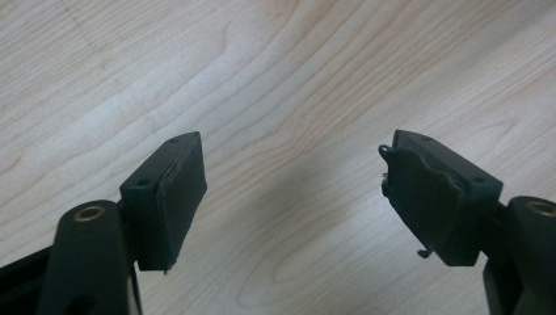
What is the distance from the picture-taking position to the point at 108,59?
15.7 centimetres

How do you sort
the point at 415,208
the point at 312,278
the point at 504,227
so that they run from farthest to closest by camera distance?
1. the point at 312,278
2. the point at 415,208
3. the point at 504,227

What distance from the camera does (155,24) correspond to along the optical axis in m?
0.159

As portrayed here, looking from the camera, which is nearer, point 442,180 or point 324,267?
point 442,180

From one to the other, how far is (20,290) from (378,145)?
145 millimetres

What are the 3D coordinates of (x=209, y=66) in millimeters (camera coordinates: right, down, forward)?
(-37, -50, 156)

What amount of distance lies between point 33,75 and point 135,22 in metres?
0.064

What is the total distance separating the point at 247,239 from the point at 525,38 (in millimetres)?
187

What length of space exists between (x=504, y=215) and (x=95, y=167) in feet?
0.572

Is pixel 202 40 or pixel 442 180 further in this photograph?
pixel 202 40

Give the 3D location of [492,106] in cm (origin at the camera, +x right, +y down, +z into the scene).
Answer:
(11.6, -2.7, 15.2)

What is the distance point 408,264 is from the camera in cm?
14.4

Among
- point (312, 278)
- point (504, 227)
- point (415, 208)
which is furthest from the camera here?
point (312, 278)

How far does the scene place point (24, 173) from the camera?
0.151 metres

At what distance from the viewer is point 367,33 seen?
0.157 meters

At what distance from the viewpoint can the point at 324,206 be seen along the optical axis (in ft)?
0.485

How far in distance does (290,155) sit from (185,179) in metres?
0.070

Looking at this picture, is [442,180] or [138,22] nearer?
[442,180]

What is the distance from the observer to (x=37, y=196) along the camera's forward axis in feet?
0.493

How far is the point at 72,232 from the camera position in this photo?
2.54 inches

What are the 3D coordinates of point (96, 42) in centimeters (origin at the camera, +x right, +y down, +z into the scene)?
(-10.1, -6.4, 15.8)

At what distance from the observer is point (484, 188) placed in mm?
70

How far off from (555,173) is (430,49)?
92mm
